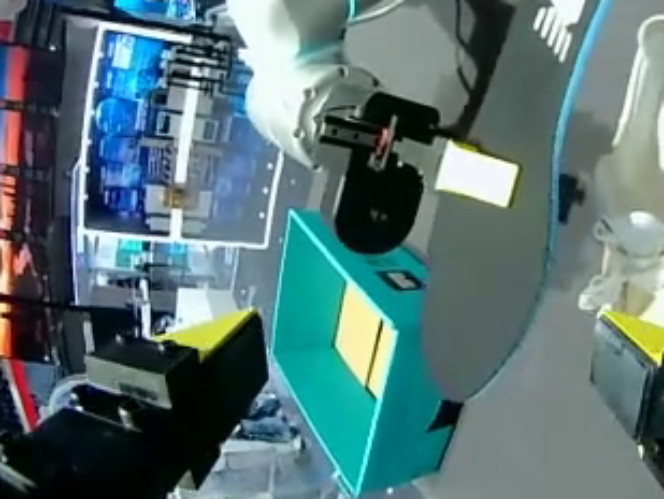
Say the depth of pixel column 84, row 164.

484.2 cm.

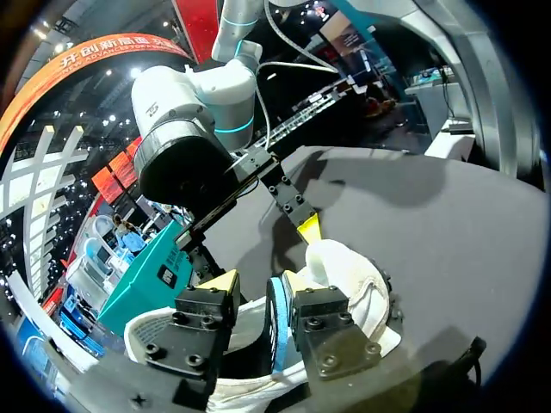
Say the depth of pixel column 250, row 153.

15.7 cm.

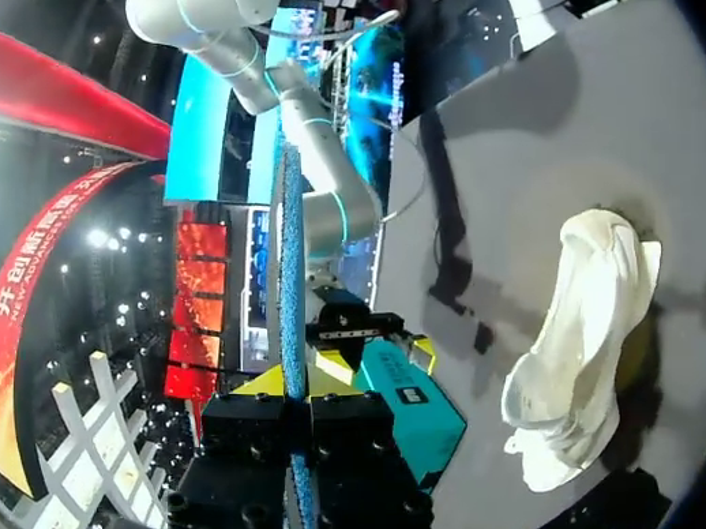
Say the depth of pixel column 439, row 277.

60.2 cm.

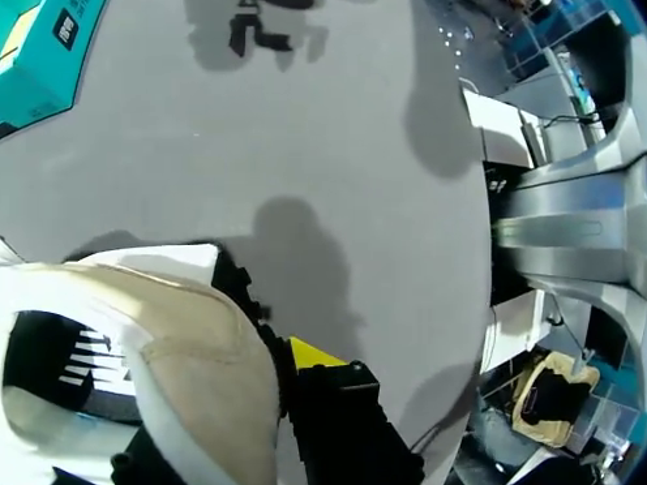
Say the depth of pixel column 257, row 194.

29.9 cm.

